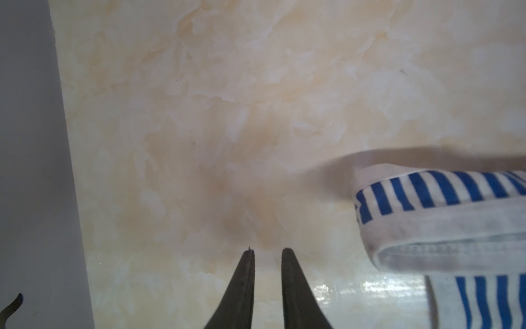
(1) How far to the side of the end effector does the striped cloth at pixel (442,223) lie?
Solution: I need to move sideways to line up with the striped cloth at pixel (442,223), and the move is 8.0 centimeters right.
